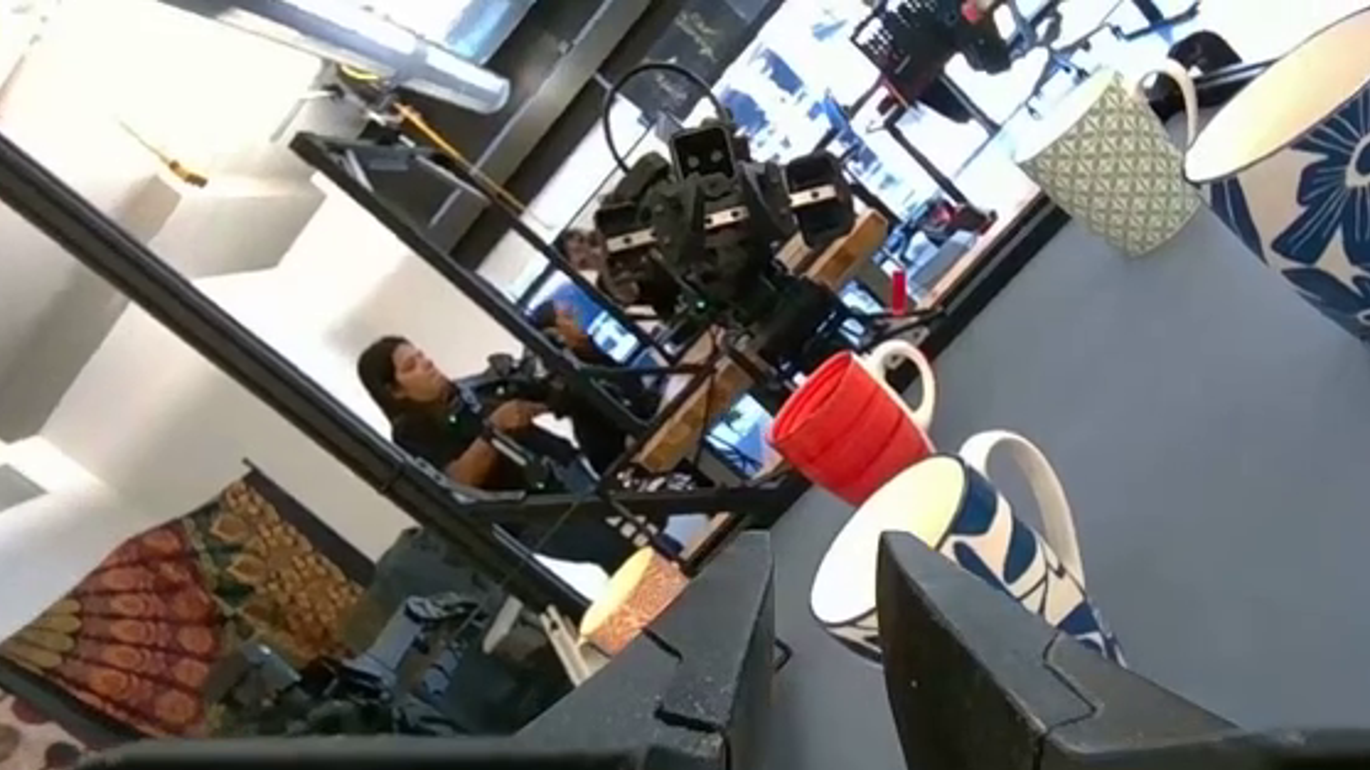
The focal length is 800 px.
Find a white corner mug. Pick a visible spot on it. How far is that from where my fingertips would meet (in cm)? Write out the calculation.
Where the fingertips would meet: pixel (845, 581), depth ≈ 10.9 cm
White corner mug: pixel (1105, 161), depth ≈ 52.5 cm
Ahead = object depth - fingertip depth = 52.5 - 10.9 = 41.6 cm
Right of the fingertips ≈ 21.3 cm
Down from the fingertips ≈ -20.6 cm
Total distance = √(ahead² + right² + down²) = √(41.6² + 21.3² + (-20.6)²) = 51.1 cm
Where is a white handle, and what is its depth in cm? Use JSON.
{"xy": [980, 446], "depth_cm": 30.7}
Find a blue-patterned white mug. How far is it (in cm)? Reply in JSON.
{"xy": [1351, 168], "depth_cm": 27.0}
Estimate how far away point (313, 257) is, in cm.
346.8
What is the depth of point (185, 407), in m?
2.72
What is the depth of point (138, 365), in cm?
270.3
